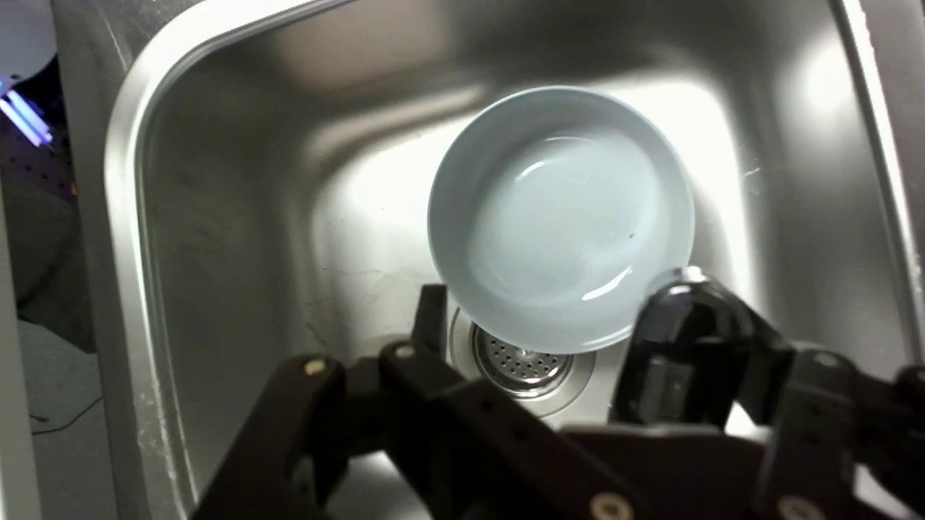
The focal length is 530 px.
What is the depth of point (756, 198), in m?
0.386
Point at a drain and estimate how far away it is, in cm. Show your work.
Pixel: (525, 365)
Opposite edges: (472, 353), (562, 383)
Size in the image = sqrt((562 - 472)^2 + (383 - 353)^2) = 95 px
Real size: about 7.9 cm
Distance from the camera = focal length * real size / size in the image = 530 * 7.9 / 95 = 44.1 cm
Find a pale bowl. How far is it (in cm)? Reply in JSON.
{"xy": [563, 209], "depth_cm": 43.0}
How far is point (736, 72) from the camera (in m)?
0.376
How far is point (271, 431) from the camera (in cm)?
9.2
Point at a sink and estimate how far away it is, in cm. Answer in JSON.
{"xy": [121, 172], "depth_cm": 34.9}
